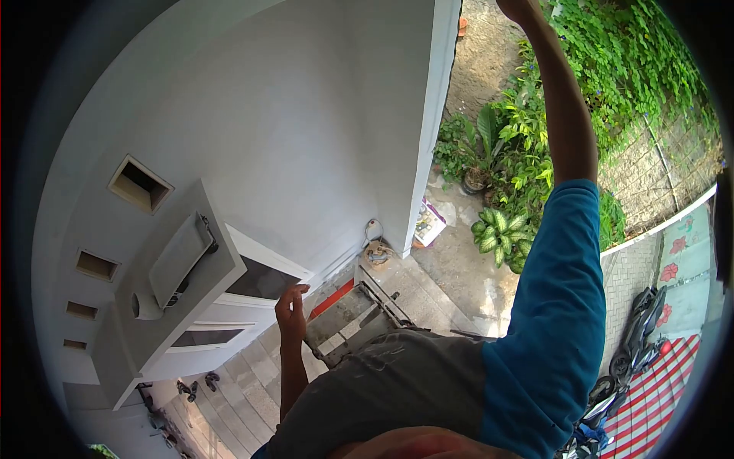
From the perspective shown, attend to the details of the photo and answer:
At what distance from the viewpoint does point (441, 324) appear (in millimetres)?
2344

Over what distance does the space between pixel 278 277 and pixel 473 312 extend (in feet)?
7.674

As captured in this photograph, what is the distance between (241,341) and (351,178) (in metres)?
2.143

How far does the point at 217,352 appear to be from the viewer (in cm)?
175.6

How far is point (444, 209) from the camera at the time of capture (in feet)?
9.246

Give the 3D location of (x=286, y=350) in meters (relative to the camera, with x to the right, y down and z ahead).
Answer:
(-0.193, 0.271, 0.445)

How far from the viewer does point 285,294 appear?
472mm

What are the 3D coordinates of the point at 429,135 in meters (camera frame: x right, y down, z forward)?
(0.212, -0.352, 0.831)

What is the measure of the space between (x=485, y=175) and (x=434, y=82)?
227.1 cm

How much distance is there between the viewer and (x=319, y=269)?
2.287 m

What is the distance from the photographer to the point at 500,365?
0.164 metres

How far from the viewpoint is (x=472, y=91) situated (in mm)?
2246

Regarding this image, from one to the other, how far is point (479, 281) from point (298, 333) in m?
2.590

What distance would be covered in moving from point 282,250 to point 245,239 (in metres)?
0.433

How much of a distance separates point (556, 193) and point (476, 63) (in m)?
2.487

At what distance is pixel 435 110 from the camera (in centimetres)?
72.7

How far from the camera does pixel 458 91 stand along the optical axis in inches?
94.00

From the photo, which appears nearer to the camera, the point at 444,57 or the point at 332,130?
the point at 444,57

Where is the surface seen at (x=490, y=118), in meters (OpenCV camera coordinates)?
(1.253, -1.168, 2.088)
